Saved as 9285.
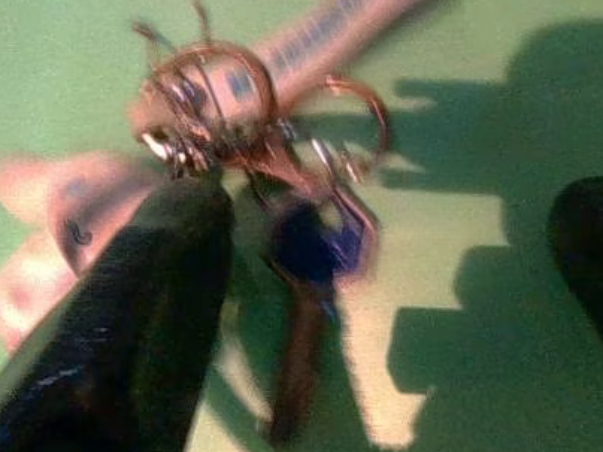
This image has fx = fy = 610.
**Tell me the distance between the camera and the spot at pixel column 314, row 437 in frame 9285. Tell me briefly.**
The depth is 10.8 centimetres.

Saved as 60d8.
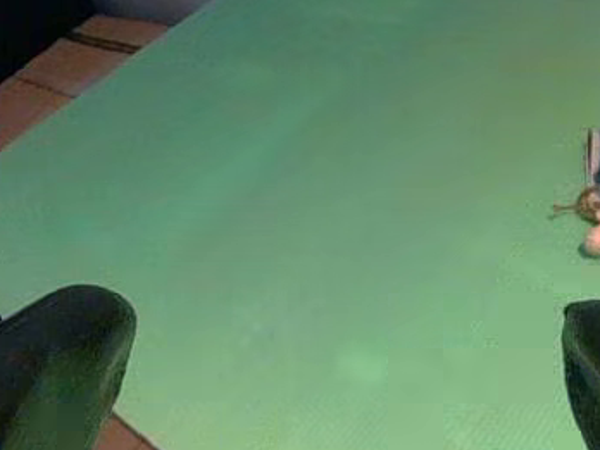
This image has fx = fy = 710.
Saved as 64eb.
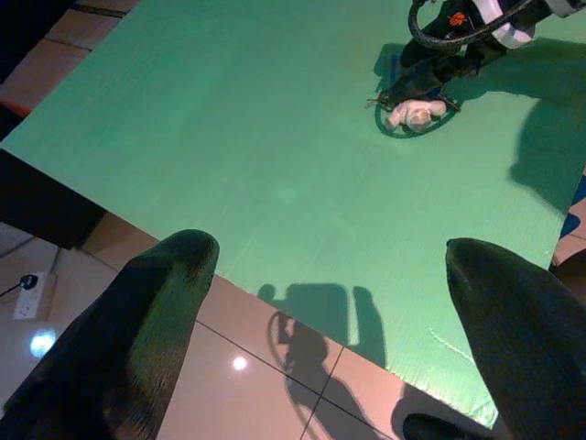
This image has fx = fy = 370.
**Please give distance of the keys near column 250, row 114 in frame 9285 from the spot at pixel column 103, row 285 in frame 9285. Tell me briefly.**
I get 5.4 centimetres.

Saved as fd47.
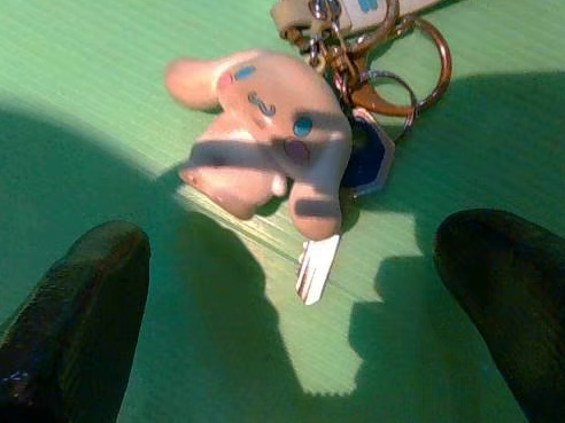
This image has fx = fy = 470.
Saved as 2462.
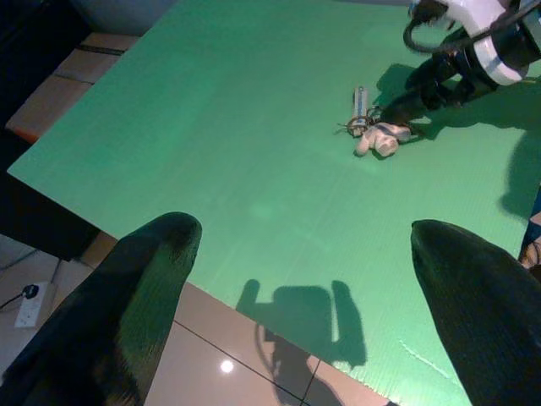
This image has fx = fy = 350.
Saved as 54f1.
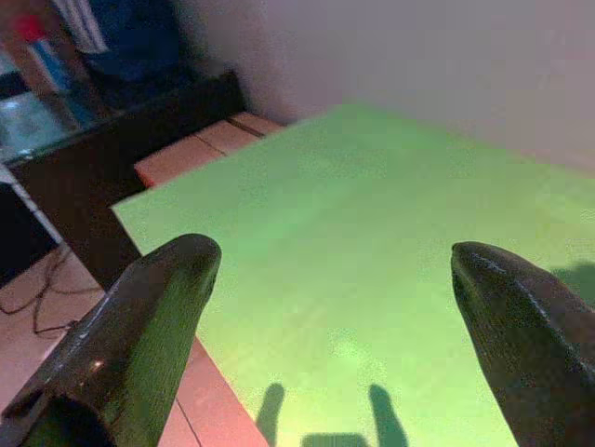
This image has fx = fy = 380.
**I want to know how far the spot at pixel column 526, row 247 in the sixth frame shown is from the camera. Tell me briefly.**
Estimated at 38.7 centimetres.

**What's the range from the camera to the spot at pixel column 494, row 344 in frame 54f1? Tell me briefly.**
The depth is 8.0 centimetres.

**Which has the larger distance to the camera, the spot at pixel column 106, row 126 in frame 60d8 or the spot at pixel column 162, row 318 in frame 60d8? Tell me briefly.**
The spot at pixel column 106, row 126 in frame 60d8.

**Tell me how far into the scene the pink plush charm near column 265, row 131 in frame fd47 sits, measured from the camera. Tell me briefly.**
9.9 centimetres.

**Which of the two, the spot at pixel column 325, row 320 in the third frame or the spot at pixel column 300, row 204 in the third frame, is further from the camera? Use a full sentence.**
The spot at pixel column 300, row 204 in the third frame is more distant.

